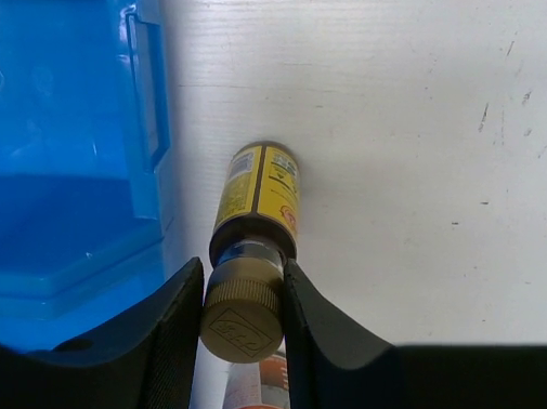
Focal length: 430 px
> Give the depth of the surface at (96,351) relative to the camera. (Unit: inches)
The surface at (96,351) has a depth from the camera of 2.7 inches.
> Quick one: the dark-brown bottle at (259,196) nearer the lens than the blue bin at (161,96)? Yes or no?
Yes
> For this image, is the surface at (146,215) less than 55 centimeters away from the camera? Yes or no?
Yes
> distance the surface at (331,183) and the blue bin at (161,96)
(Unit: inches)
Going straight from the surface at (331,183) to the blue bin at (161,96) covers 4.6 inches.
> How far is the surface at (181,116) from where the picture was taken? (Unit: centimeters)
In this image, the depth of the surface at (181,116) is roughly 25.8 centimeters.
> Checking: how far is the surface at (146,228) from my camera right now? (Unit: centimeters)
Seen from the camera, the surface at (146,228) lies at a depth of 22.1 centimeters.
